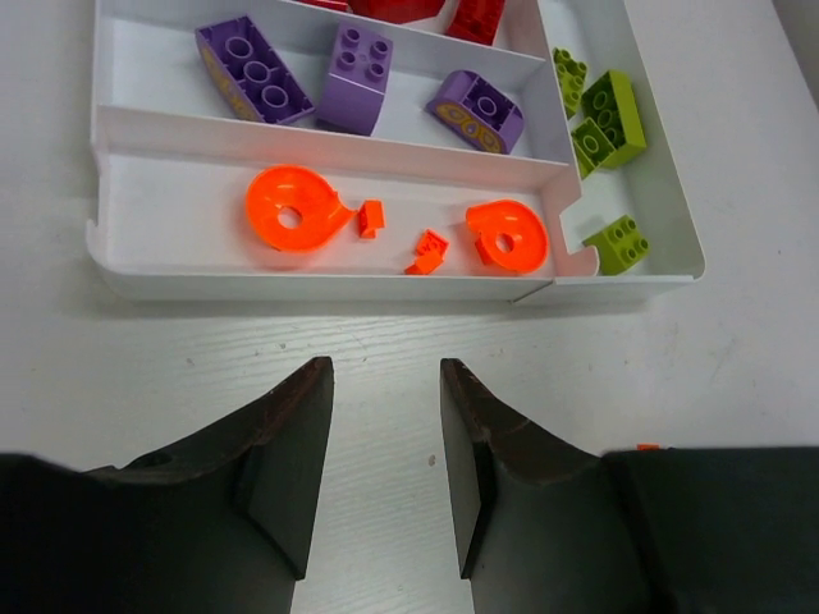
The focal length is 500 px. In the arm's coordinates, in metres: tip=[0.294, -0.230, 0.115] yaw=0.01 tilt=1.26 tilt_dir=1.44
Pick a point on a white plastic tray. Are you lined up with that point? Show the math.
White plastic tray: at (169, 236)
Going straight down, the gripper lands at: (314, 416)
Error right in the picture ≈ -0.076 m
Error up in the picture ≈ 0.081 m
Picture right, in the arm's axes = (cos(yaw), sin(yaw)) = (cos(0.01), sin(0.01)) = (1.000, 0.010)
Picture up, in the arm's axes = (-sin(yaw), cos(yaw)) = (-0.010, 1.000)
Move = error right * picture right + error up * picture up = -0.076 * (1.000, 0.010) + 0.081 * (-0.010, 1.000) = (-0.077, 0.080) m
Target = tip + move = (0.294, -0.230) + (-0.077, 0.080) = (0.217, -0.150) m
Distance to move = sqrt((-0.077)^2 + 0.080^2) = 0.111 m
Lined up (within 0.02 m)? 0.111 >= 0.02, so no
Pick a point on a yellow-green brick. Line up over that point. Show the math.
Yellow-green brick: at (609, 102)
Going straight down, the gripper lands at: (314, 416)
Error right in the picture ≈ 0.200 m
Error up in the picture ≈ 0.236 m
Picture right, in the arm's axes = (cos(yaw), sin(yaw)) = (cos(0.01), sin(0.01)) = (1.000, 0.010)
Picture up, in the arm's axes = (-sin(yaw), cos(yaw)) = (-0.010, 1.000)
Move = error right * picture right + error up * picture up = 0.200 * (1.000, 0.010) + 0.236 * (-0.010, 1.000) = (0.198, 0.238) m
Target = tip + move = (0.294, -0.230) + (0.198, 0.238) = (0.492, 0.008) m
Distance to move = sqrt(0.198^2 + 0.238^2) = 0.310 m
Lined up to begin with (within 0.02 m)? 0.310 >= 0.02, so no
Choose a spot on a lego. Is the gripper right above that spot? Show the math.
Lego: at (251, 77)
Going straight down, the gripper lands at: (314, 416)
Error right in the picture ≈ -0.049 m
Error up in the picture ≈ 0.172 m
Picture right, in the arm's axes = (cos(yaw), sin(yaw)) = (cos(0.01), sin(0.01)) = (1.000, 0.010)
Picture up, in the arm's axes = (-sin(yaw), cos(yaw)) = (-0.010, 1.000)
Move = error right * picture right + error up * picture up = -0.049 * (1.000, 0.010) + 0.172 * (-0.010, 1.000) = (-0.051, 0.172) m
Target = tip + move = (0.294, -0.230) + (-0.051, 0.172) = (0.243, -0.058) m
Distance to move = sqrt((-0.051)^2 + 0.172^2) = 0.179 m
Lined up (within 0.02 m)? 0.179 >= 0.02, so no
